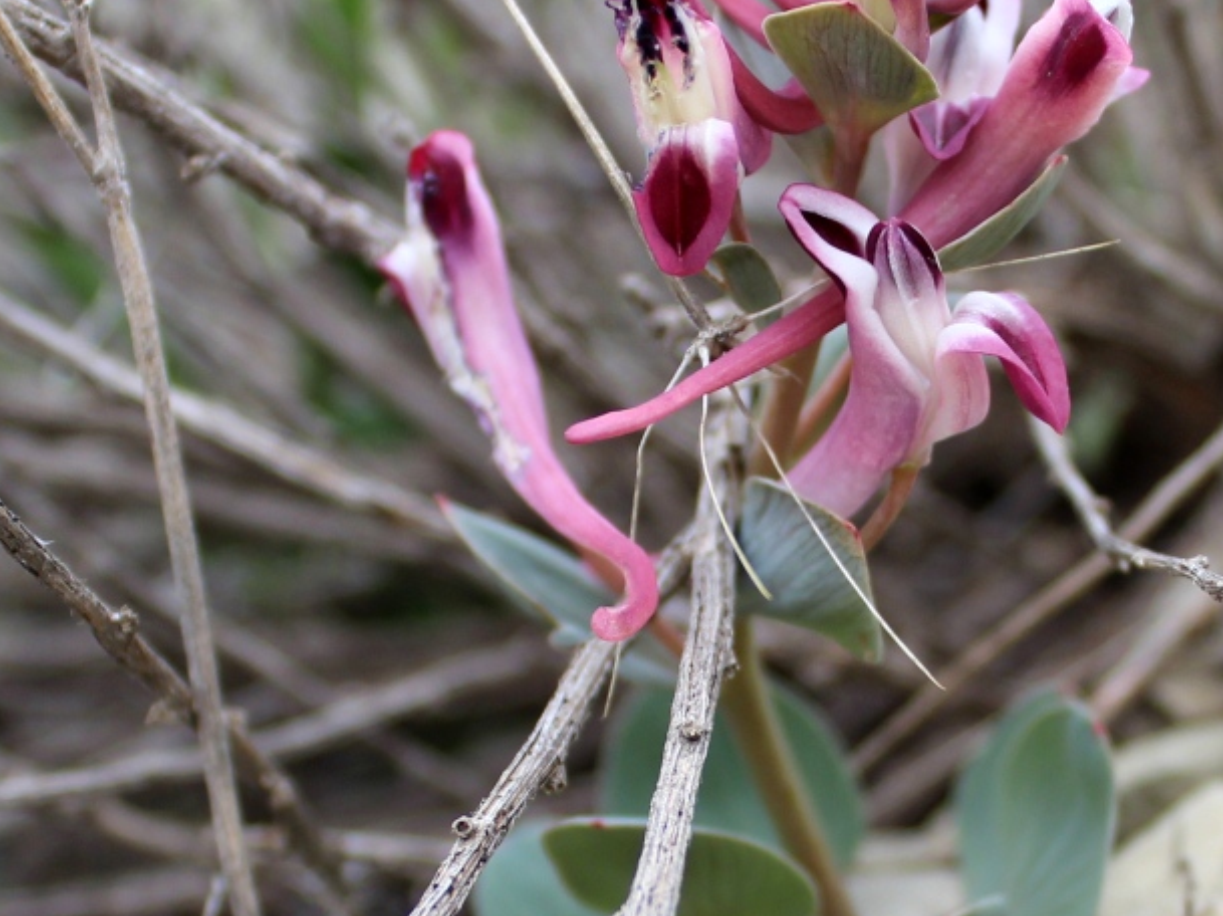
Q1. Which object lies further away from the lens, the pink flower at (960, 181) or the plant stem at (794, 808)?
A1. plant stem

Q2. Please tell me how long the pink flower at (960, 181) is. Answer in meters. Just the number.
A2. 0.042

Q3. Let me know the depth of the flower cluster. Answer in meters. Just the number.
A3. 0.127

